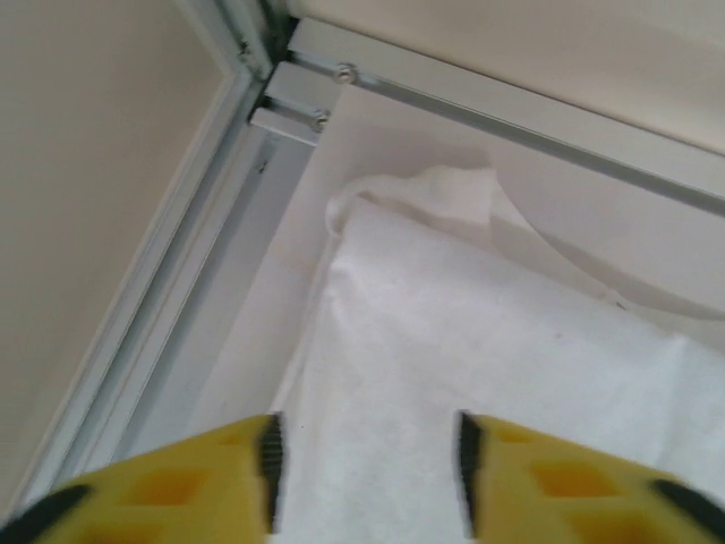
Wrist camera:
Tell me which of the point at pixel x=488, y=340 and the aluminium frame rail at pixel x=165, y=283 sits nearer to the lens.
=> The point at pixel x=488, y=340
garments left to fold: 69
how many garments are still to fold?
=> 69 garments
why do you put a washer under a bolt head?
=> It spreads the clamping load and protects the surface underneath.
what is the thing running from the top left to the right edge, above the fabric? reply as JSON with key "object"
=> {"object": "metal frame rail"}
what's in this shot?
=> A folded piece of white fabric lies on a pale surface bordered by metal rails, with two yellow gripper fingers at the bottom edge.
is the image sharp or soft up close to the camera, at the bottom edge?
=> Soft, the nearest parts are blurred
